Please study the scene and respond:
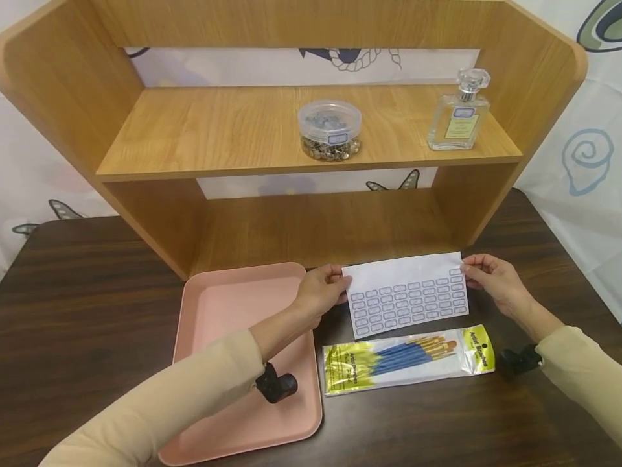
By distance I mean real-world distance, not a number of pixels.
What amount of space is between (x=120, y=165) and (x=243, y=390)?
28.6 cm

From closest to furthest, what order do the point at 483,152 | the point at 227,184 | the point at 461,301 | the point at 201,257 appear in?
the point at 483,152
the point at 461,301
the point at 201,257
the point at 227,184

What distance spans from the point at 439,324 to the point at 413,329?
0.158ft

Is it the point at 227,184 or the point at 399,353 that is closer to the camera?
the point at 399,353

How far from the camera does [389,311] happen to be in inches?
18.74

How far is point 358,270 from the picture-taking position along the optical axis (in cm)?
47.3

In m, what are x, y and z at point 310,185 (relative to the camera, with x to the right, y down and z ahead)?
(-0.001, -0.109, 0.648)

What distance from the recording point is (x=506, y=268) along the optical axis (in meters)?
0.437

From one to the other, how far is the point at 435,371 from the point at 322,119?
1.342 feet

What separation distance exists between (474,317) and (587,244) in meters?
0.284

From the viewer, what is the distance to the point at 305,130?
343 mm

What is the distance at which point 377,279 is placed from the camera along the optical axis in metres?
0.475

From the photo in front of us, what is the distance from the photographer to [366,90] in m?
0.455

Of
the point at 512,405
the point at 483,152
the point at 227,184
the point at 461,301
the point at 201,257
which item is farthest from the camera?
the point at 227,184

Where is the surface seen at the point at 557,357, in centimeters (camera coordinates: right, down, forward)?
(28.5, 16.1, 32.2)

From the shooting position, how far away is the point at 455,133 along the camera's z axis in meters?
0.334

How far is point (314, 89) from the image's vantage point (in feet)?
1.514

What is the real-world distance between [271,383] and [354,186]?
0.449 m

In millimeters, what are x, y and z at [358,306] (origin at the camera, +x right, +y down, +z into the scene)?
(71, 122, 462)

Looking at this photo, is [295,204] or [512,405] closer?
[512,405]

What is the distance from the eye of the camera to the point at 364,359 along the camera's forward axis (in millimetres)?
450

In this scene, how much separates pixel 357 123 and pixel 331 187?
0.327m
